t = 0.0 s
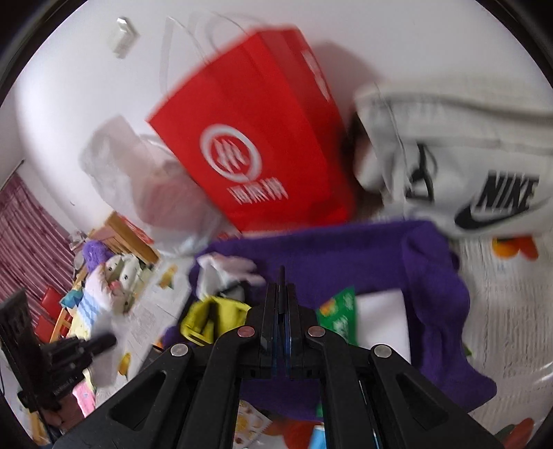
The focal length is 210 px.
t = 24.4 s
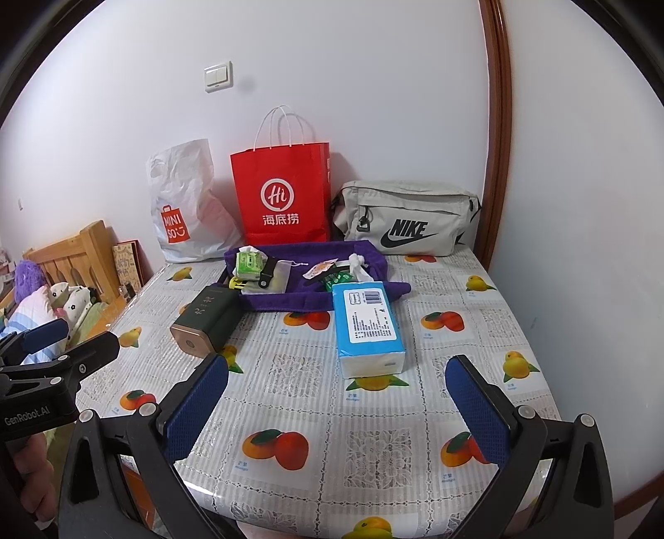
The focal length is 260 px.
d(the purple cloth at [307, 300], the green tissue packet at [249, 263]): 150 mm
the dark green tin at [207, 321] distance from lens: 365 mm
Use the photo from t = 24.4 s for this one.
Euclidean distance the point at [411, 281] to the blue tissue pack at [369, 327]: 239 mm
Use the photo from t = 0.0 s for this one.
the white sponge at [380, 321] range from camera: 161 mm
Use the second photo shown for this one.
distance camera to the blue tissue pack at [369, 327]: 358 mm
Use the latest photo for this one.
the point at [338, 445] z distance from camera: 265 mm
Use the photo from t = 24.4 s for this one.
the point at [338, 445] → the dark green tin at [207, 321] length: 268 mm
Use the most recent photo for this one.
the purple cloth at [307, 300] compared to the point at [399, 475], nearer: the point at [399, 475]
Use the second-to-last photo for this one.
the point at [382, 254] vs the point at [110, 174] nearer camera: the point at [382, 254]
